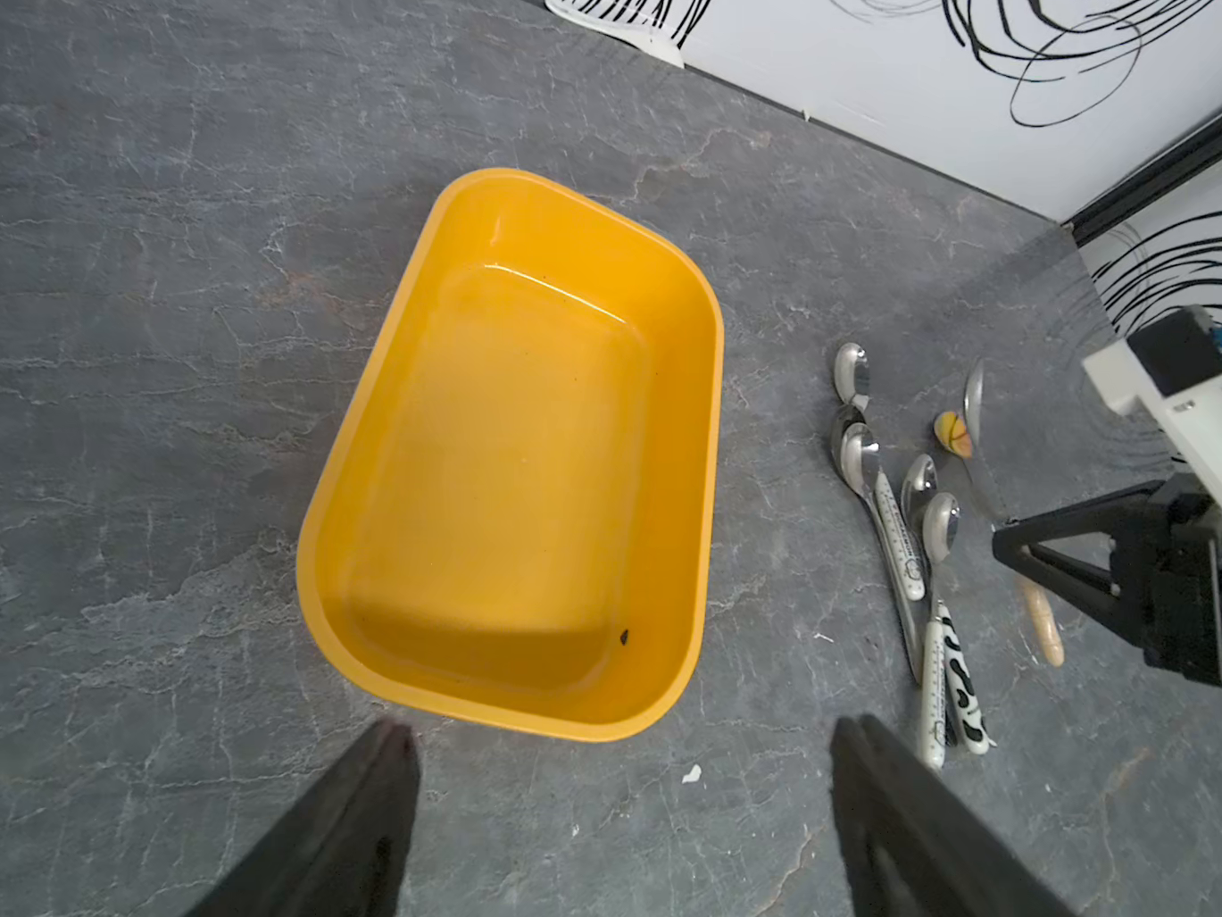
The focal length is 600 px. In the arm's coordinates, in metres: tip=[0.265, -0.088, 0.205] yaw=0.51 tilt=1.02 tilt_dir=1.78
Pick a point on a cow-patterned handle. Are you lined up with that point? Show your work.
Cow-patterned handle: pixel (969, 719)
Spot straight below the gripper: (419, 739)
Offset right in the image ≈ 0.329 m
Offset up in the image ≈ 0.008 m
Image right, in the arm's axes = (cos(yaw), sin(yaw)) = (cos(0.51), sin(0.51)) = (0.873, 0.488)
Image up, in the arm's axes = (-sin(yaw), cos(yaw)) = (-0.488, 0.873)
Move = offset right × image right + offset up × image up = 0.329 × (0.873, 0.488) + 0.008 × (-0.488, 0.873) = (0.283, 0.168) m
New position = tip + move = (0.265, -0.088) + (0.283, 0.168) = (0.548, 0.080) m
Distance to move = √(0.283² + 0.168²) = 0.329 m
Lined up (within 0.02 m)? 0.329 ≥ 0.02, so no
